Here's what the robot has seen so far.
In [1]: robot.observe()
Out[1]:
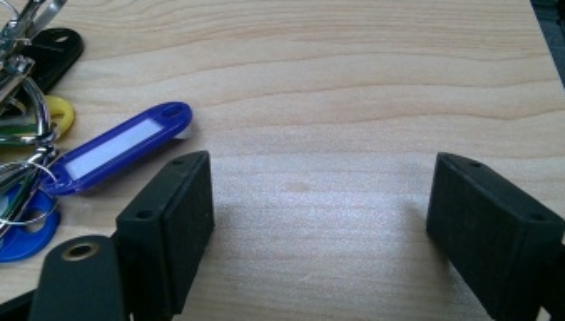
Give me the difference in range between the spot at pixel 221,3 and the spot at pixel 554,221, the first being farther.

9.4cm

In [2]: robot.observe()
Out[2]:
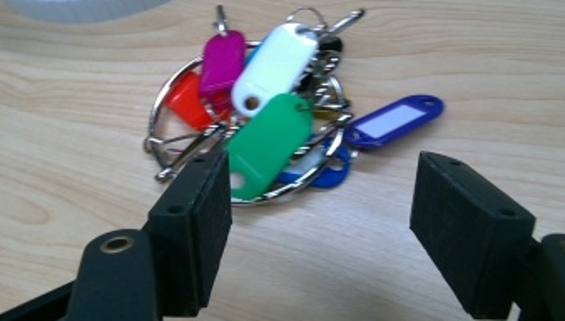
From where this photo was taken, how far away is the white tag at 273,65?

15.2cm

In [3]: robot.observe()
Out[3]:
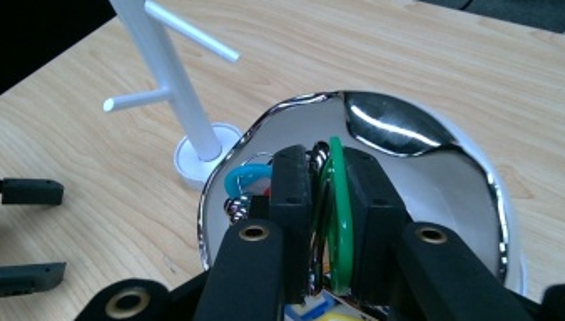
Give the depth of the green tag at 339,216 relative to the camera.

8.4cm

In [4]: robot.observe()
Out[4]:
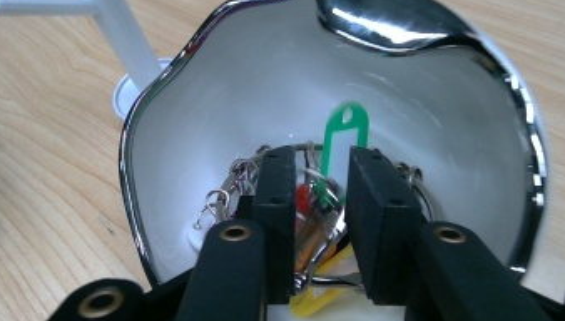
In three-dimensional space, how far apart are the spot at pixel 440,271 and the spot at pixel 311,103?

10.9cm

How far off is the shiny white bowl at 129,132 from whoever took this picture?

12.8cm

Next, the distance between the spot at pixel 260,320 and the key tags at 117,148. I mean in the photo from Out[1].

6.5cm

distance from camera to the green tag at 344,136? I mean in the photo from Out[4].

15.5cm

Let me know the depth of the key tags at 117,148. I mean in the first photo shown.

11.0cm

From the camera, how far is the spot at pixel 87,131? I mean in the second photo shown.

17.5cm

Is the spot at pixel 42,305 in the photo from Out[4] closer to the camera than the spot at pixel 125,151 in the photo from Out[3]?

yep

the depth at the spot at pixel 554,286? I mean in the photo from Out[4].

16.0cm

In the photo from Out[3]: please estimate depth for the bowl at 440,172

13.5cm

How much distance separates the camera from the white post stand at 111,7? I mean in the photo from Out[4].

18.1cm

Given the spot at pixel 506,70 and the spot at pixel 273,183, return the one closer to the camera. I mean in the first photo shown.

the spot at pixel 273,183

